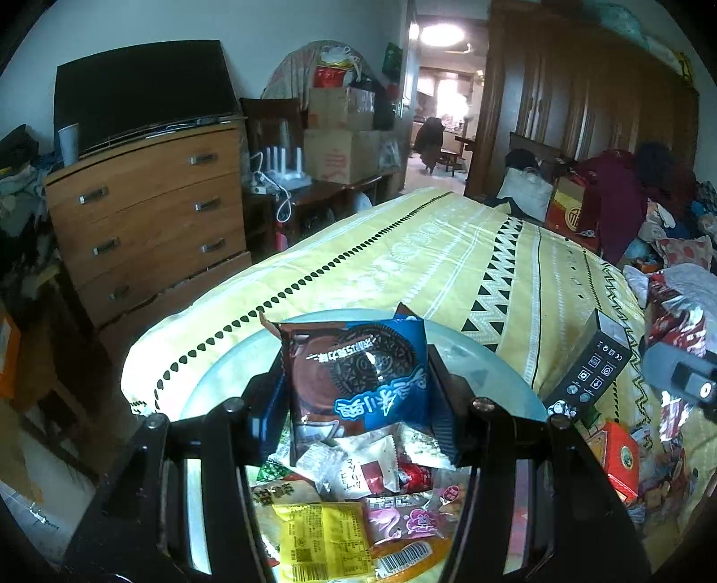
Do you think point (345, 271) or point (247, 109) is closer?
point (345, 271)

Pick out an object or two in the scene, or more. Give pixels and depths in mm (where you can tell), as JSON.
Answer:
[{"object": "wooden dresser", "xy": [148, 210], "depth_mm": 719}, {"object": "clear glass bowl", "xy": [493, 363]}, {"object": "black box", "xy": [592, 372]}, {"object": "yellow patterned bedspread", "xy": [448, 268], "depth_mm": 659}]

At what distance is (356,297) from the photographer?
0.53 metres

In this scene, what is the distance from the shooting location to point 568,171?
3.979 ft

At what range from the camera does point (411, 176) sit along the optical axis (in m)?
3.66

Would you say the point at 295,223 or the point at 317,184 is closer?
the point at 295,223

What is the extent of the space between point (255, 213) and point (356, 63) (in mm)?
1186

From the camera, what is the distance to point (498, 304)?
0.57 metres

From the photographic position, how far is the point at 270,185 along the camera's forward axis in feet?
3.91

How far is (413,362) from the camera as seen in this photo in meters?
0.10

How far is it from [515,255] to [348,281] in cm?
59.0

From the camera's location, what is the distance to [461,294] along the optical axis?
58.0 cm

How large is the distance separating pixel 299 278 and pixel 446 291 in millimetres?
316

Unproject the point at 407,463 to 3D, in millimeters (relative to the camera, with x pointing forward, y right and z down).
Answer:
(239, 54, 183)

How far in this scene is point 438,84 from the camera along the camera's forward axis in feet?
11.46

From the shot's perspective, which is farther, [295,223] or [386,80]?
[386,80]

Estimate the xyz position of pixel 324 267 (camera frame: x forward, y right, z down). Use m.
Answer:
(0.590, -0.064, -0.040)

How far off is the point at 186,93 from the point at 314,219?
3.035 ft
